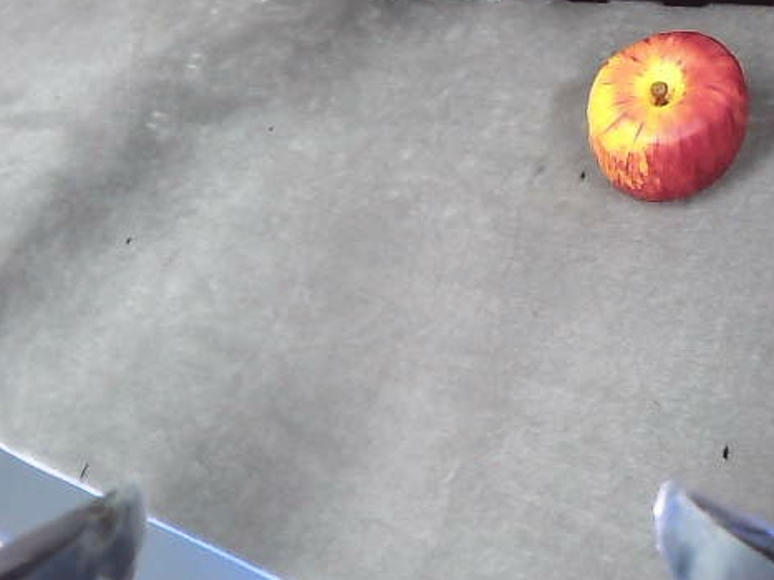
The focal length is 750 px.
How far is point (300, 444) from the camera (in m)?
0.398
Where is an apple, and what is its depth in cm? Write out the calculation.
Pixel: (668, 96)
Opposite edges: (667, 33), (667, 199)
Size in pixels = 199 - 33 = 166 px
Real size ~ 7.3 cm
Distance = focal length * real size / size in pixels = 750 * 7.3 / 166 = 33.0 cm
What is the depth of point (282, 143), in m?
0.490
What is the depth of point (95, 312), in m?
0.488
